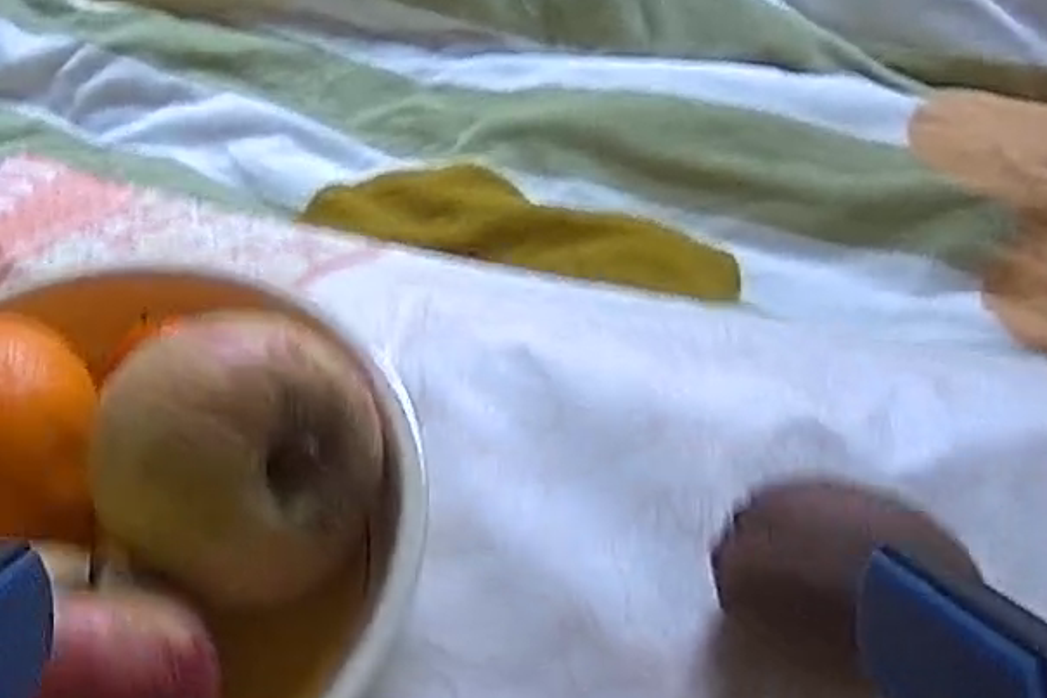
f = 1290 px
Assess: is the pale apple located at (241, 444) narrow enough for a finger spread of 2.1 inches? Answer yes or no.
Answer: No.
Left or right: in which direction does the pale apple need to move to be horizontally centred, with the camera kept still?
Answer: Right.
